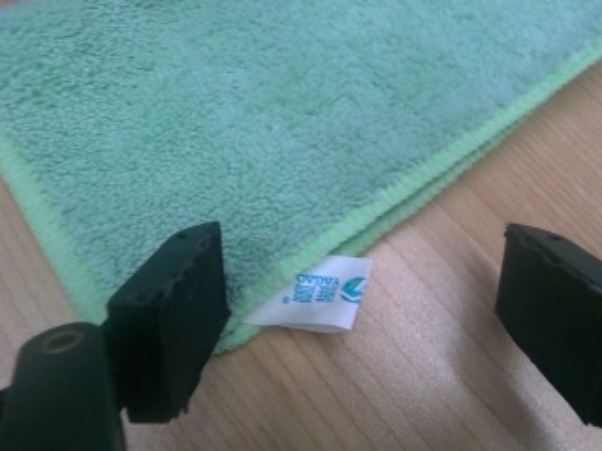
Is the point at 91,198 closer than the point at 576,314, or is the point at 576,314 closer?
the point at 576,314

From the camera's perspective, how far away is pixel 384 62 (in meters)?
0.129

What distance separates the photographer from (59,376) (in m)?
0.056

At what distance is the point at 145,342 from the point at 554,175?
0.390 feet

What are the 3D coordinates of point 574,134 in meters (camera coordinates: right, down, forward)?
(0.087, -0.029, 0.124)

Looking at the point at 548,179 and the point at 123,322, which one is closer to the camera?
the point at 123,322

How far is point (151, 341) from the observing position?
65mm

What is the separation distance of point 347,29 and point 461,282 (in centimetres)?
9.8

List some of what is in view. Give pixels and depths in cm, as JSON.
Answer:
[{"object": "towel", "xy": [239, 113], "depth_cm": 13.3}, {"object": "white label", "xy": [318, 294], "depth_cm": 10.8}]

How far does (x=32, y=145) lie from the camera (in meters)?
0.131

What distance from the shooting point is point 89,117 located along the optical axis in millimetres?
121

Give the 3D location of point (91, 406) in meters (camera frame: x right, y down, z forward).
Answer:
(-0.026, 0.022, 0.051)

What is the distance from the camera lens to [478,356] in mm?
100

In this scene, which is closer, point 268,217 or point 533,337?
point 533,337

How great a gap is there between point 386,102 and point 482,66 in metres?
0.043

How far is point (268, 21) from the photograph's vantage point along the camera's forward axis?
0.148m

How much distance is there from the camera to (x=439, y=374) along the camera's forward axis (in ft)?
0.324
